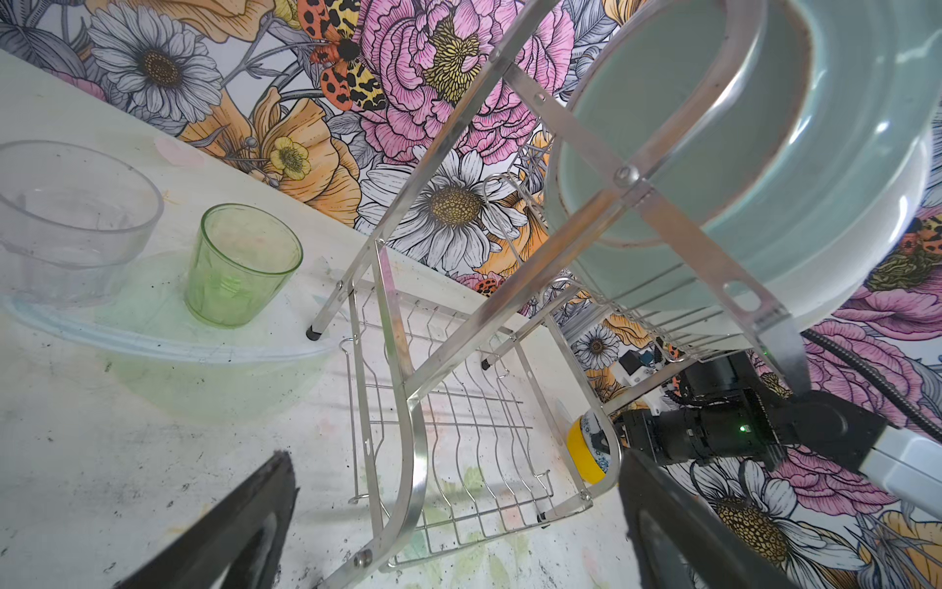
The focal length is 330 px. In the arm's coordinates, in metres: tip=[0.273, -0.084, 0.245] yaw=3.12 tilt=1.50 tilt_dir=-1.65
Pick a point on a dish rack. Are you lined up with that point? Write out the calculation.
Dish rack: pixel (410, 403)
Going straight down, the gripper lands: below the image
Error right in the image ≈ 0.029 m
Error up in the image ≈ 0.093 m
Image right, in the arm's axes = (cos(yaw), sin(yaw)) = (cos(3.12), sin(3.12)) = (-1.000, 0.022)
Image up, in the arm's axes = (-sin(yaw), cos(yaw)) = (-0.022, -1.000)
Move = error right * image right + error up * image up = 0.029 * (-1.000, 0.022) + 0.093 * (-0.022, -1.000) = (-0.031, -0.092) m
New position = tip + move = (0.273, -0.084) + (-0.031, -0.092) = (0.242, -0.176) m
Distance to move = sqrt((-0.031)^2 + (-0.092)^2) = 0.097 m
Lined up (within 0.02 m)? 0.097 >= 0.02, so no
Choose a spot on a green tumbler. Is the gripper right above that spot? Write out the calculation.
Green tumbler: pixel (240, 283)
Going straight down, the gripper lands: below the image
Error right in the image ≈ -0.106 m
Error up in the image ≈ 0.189 m
Image right, in the arm's axes = (cos(yaw), sin(yaw)) = (cos(3.12), sin(3.12)) = (-1.000, 0.022)
Image up, in the arm's axes = (-sin(yaw), cos(yaw)) = (-0.022, -1.000)
Move = error right * image right + error up * image up = -0.106 * (-1.000, 0.022) + 0.189 * (-0.022, -1.000) = (0.102, -0.191) m
New position = tip + move = (0.273, -0.084) + (0.102, -0.191) = (0.375, -0.275) m
Distance to move = sqrt(0.102^2 + (-0.191)^2) = 0.217 m
Lined up (within 0.02 m)? 0.217 >= 0.02, so no
